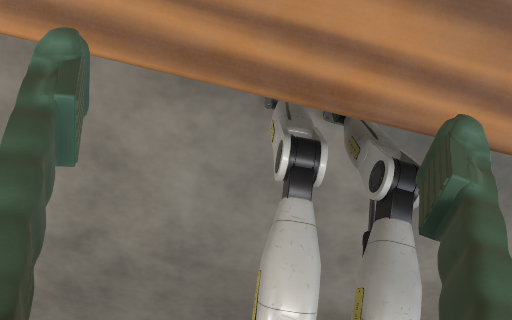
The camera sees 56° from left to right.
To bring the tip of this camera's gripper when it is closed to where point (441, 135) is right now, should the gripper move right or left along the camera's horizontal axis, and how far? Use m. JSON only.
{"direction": "right", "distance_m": 0.062}

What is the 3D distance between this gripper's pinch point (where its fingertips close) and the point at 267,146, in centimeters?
137.6

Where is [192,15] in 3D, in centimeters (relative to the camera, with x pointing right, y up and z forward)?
(-5.5, 12.6, 41.5)

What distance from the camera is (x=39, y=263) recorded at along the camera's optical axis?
197.8 centimetres

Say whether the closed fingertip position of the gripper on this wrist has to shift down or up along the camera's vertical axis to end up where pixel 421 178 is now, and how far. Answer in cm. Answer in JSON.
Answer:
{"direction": "down", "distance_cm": 2.5}

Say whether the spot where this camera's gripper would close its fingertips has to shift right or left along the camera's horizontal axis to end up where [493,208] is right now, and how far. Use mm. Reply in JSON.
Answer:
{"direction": "right", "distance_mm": 64}

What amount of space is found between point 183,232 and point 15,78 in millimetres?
788

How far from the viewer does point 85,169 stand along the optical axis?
165.0 cm

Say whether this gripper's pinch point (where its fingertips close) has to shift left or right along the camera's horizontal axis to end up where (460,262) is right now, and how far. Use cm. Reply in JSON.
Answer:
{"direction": "right", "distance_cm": 4.9}

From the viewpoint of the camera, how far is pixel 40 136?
0.385ft

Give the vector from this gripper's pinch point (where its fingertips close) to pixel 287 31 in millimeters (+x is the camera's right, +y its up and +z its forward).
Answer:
(25, 95, 243)

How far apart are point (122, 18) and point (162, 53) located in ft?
0.149

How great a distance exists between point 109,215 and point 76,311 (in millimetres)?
681

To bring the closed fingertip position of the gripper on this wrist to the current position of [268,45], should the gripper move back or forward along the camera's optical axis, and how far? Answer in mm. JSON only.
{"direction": "forward", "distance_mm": 252}

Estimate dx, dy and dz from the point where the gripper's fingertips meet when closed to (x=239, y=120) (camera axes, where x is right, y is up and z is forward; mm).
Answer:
(-55, 106, 1319)

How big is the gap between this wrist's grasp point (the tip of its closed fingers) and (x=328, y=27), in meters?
0.265

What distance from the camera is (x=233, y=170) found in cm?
162.0

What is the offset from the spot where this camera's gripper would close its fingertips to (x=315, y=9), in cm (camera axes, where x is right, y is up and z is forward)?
(4.8, 11.0, 23.0)

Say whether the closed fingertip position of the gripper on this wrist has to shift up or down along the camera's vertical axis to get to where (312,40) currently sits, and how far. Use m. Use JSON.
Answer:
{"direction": "up", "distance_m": 0.088}

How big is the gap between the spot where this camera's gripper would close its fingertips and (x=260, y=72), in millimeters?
277
